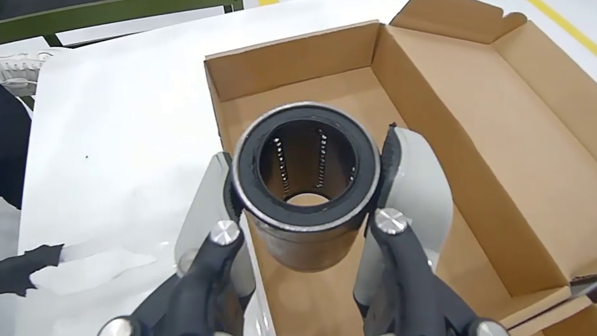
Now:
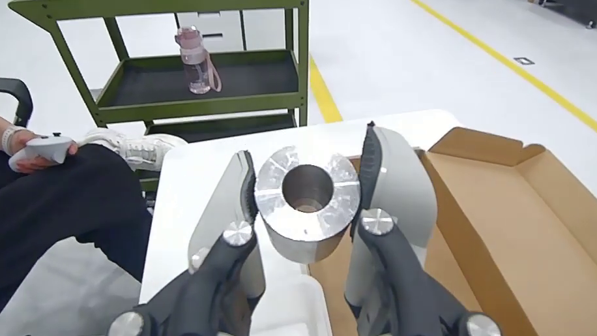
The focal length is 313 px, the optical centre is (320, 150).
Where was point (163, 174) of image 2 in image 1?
[40, 86]
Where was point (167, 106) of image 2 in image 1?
[61, 13]
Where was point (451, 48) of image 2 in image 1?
out of view
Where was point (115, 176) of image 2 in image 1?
out of view
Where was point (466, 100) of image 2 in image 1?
out of view
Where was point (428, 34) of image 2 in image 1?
out of view
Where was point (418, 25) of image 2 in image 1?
out of view
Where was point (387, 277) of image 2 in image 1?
on the gripper
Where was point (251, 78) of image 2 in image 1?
out of view
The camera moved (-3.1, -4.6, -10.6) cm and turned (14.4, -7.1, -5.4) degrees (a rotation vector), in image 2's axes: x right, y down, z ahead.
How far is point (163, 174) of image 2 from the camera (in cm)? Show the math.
In image 1: (40, 86)
Lens distortion: too large to triangulate
Estimated depth ≈ 55.2 cm
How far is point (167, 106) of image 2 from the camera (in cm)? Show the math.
In image 1: (61, 13)
Lens distortion: too large to triangulate
Estimated depth ≈ 94.1 cm
